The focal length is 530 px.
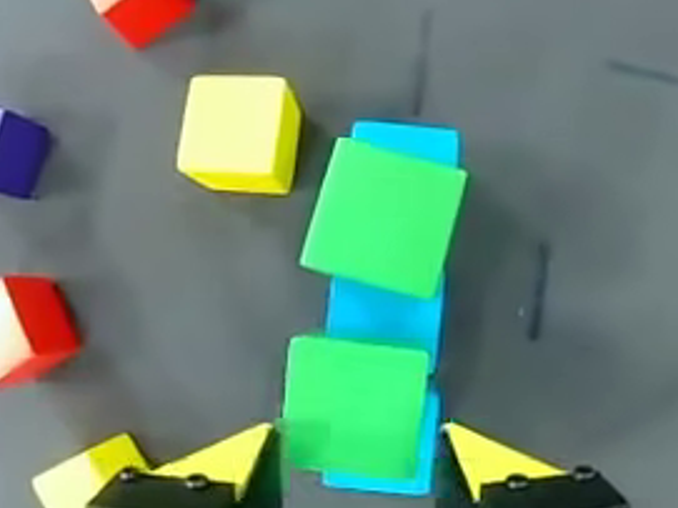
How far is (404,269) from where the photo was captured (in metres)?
0.112

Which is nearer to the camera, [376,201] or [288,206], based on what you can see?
[376,201]

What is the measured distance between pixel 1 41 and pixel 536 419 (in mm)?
274

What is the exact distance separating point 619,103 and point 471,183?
0.065 m

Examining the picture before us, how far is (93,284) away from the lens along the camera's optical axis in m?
0.180

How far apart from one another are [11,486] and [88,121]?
15.7 centimetres

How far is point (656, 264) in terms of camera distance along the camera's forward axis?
0.526 ft

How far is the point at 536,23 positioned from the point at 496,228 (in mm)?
80

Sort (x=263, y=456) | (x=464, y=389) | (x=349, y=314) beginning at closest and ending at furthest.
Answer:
1. (x=263, y=456)
2. (x=349, y=314)
3. (x=464, y=389)

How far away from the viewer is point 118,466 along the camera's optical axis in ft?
0.512

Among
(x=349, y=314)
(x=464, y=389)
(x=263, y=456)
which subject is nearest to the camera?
(x=263, y=456)

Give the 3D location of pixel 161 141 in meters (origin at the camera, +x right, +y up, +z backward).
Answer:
(-0.065, 0.040, -0.182)

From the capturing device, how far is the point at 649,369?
0.158m

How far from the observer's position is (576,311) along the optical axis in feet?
0.533

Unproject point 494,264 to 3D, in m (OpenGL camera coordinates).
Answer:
(0.050, -0.003, -0.167)

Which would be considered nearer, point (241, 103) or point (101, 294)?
point (241, 103)

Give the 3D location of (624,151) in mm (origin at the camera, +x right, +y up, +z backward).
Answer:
(100, 36, -165)

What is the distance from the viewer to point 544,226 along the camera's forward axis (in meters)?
0.166

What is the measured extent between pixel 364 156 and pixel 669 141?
0.414ft

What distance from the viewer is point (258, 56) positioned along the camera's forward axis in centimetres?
18.1

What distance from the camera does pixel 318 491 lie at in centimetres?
16.6

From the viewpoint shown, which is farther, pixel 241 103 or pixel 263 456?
pixel 241 103

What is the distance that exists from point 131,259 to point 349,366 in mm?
103
